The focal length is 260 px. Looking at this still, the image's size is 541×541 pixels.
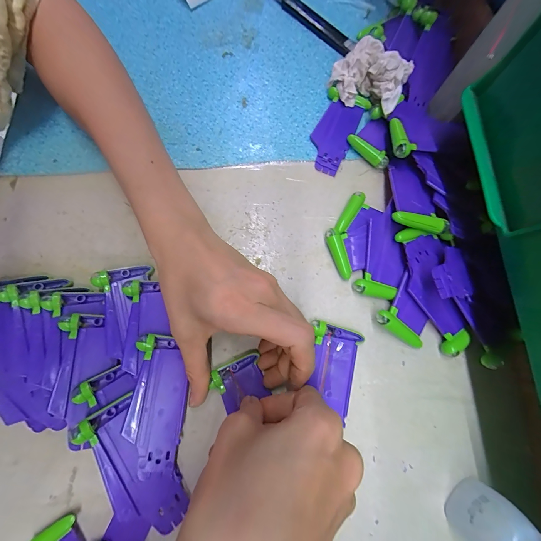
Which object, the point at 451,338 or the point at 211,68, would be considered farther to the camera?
the point at 211,68

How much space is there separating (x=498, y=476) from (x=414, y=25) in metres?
0.40

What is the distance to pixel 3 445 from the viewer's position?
19.1 centimetres

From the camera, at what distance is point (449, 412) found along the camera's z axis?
211 millimetres

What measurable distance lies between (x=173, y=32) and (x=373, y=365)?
0.39 meters

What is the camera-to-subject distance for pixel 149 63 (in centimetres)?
26.4

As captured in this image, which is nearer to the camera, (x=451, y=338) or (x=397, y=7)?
(x=451, y=338)

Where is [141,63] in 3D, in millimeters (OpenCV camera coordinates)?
(-134, -215, 262)

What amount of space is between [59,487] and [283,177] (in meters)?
0.29

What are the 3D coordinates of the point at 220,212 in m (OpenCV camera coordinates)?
(-0.045, -0.053, 0.235)

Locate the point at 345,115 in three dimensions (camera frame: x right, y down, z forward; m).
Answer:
(0.075, -0.157, 0.262)

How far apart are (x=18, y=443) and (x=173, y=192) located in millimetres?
213

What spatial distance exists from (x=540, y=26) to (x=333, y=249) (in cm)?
17.3

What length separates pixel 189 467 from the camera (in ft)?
0.64

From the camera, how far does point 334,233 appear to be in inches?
8.80

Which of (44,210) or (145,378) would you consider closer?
(145,378)

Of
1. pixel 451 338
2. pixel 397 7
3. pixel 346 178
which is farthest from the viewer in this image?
pixel 397 7

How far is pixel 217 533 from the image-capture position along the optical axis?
0.10m

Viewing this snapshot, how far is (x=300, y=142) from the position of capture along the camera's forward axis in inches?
10.04

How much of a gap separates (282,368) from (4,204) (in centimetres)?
27.6

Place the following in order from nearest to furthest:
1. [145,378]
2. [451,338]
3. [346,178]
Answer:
[145,378]
[451,338]
[346,178]

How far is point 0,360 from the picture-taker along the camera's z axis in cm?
19.0

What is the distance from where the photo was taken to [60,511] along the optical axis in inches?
7.22
